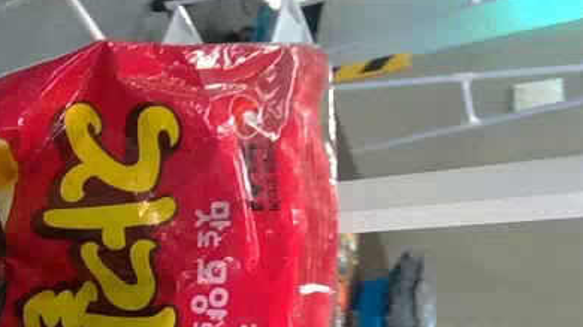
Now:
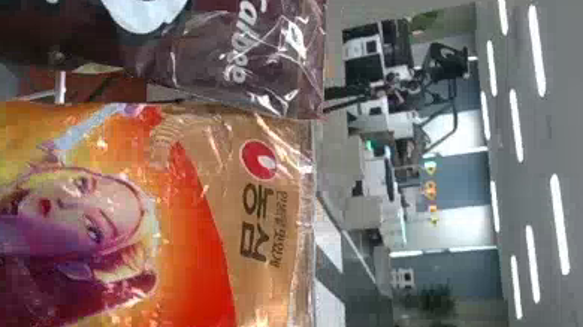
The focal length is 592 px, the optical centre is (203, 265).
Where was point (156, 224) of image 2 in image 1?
out of view
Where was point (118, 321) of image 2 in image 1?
out of view
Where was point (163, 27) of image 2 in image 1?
out of view
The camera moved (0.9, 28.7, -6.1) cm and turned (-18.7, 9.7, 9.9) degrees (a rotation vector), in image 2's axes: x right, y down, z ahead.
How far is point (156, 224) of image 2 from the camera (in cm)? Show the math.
Same point in image 1: out of view, so can't triangulate
Depth by eye ≈ 15.5 cm
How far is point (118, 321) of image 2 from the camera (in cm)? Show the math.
Same point in image 1: out of view, so can't triangulate
Depth by eye ≈ 14.9 cm
